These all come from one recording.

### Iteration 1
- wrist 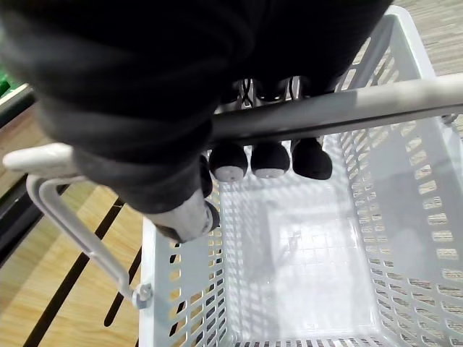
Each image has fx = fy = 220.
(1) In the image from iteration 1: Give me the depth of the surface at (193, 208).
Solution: Roughly 3.1 inches.
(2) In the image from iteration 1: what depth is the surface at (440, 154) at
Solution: It's roughly 6.3 inches from the lens.

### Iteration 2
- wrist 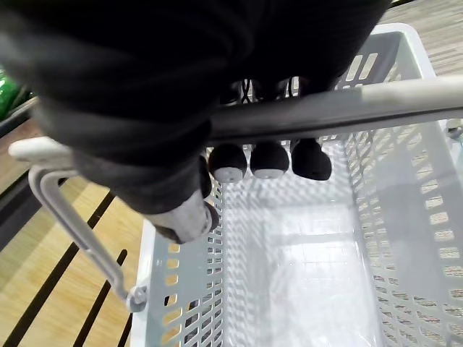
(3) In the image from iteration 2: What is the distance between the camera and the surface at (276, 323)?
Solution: The surface at (276, 323) sits about 11.9 inches away.

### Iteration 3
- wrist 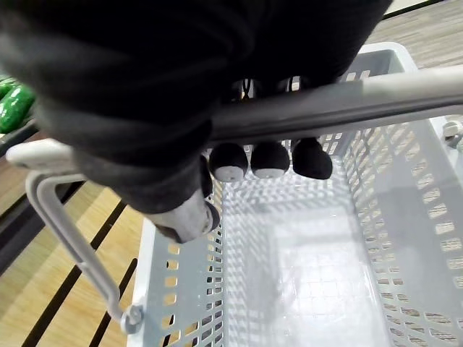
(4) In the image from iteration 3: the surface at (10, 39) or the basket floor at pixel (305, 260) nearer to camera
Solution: Going with the surface at (10, 39).

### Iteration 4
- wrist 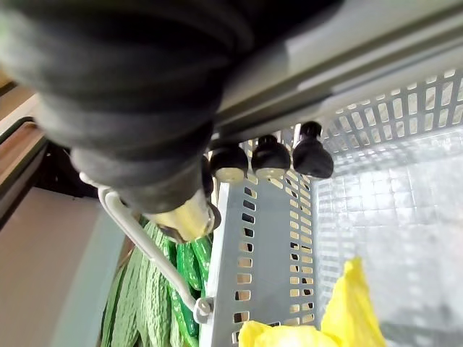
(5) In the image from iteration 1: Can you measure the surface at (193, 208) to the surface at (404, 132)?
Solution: About 8.6 inches, straight-line.
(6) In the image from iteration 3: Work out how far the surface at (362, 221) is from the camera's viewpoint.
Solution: Close to 12.4 inches.
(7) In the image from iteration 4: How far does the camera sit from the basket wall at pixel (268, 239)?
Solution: Somewhere near 9.2 inches.
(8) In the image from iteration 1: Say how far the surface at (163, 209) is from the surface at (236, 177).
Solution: About 1.6 inches.
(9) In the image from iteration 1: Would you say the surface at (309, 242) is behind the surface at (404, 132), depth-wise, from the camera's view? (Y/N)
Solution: Y
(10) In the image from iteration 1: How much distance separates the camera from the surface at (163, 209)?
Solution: 2.8 inches, roughly.
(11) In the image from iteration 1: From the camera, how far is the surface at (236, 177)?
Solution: The surface at (236, 177) sits about 3.9 inches away.
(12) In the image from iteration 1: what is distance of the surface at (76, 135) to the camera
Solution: Maybe 2.0 inches.
